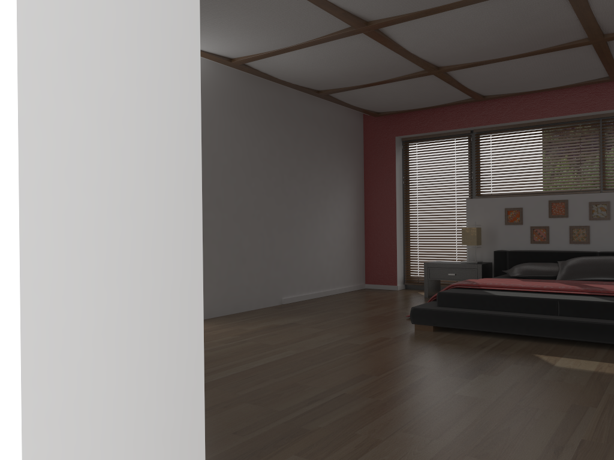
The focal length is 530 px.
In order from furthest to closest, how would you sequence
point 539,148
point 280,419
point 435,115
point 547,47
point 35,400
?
point 435,115 > point 539,148 > point 547,47 > point 280,419 > point 35,400

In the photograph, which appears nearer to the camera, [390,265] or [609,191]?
[609,191]

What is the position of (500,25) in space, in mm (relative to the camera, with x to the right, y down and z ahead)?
(1431, -1511, 3923)

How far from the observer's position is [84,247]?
48cm

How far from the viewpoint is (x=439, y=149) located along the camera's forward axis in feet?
23.3

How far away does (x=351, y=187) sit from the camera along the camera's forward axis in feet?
23.8

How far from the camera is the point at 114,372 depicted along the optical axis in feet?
1.64

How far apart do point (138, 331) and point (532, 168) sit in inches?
262

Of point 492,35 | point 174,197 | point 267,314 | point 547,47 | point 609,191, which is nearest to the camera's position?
point 174,197

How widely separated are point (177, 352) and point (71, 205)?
19 cm

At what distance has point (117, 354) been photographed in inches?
19.8

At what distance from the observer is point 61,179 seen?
1.51 feet

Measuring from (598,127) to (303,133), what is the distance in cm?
335

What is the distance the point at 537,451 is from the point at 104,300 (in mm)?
1964

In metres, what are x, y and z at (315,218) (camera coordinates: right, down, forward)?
(0.10, -0.14, 6.56)

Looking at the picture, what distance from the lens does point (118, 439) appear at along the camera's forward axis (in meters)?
0.50

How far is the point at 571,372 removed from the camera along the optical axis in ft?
10.0

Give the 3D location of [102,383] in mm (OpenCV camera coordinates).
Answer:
(-189, 141, 490)

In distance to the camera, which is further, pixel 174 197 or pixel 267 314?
pixel 267 314

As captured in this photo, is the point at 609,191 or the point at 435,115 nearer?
the point at 609,191

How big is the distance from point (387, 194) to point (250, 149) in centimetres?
246

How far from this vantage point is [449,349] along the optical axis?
367 centimetres

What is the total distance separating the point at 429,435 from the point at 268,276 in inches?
150
